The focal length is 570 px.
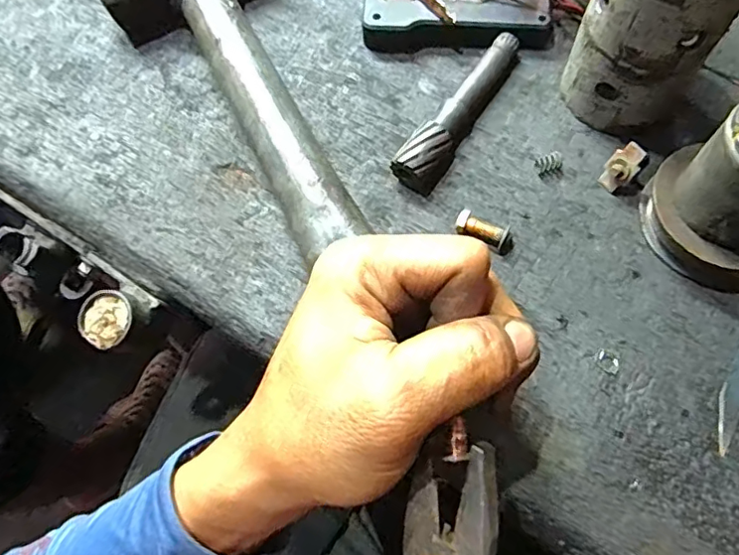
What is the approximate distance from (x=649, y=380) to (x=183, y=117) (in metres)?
0.302

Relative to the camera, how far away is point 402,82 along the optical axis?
0.347m

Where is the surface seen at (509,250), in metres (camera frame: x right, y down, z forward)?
(0.076, -0.015, 0.302)

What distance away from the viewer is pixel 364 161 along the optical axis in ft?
1.084

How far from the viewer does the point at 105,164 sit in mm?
338

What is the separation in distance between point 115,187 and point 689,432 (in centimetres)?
32.5

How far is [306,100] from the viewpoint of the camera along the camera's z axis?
0.349 metres

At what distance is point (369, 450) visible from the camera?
0.587 ft

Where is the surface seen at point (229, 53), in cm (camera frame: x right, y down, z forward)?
(-7.9, -12.9, 32.1)

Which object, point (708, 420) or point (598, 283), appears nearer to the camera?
point (708, 420)

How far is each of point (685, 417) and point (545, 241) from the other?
108 millimetres

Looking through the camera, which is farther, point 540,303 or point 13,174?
point 13,174

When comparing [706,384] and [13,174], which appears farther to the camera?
[13,174]

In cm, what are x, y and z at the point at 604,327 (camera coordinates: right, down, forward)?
(11.9, 2.4, 28.3)

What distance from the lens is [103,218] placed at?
0.322 meters

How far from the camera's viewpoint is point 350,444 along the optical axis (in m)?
0.181

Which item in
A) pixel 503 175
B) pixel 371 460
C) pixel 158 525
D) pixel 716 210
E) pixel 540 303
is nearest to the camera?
pixel 371 460

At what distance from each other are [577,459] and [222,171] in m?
0.242

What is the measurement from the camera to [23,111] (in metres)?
0.359

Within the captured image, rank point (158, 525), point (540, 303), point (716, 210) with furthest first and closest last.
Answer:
point (540, 303) > point (716, 210) > point (158, 525)

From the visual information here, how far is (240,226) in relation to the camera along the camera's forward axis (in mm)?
317

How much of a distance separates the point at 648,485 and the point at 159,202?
11.28 inches

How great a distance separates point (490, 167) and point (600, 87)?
0.073 meters
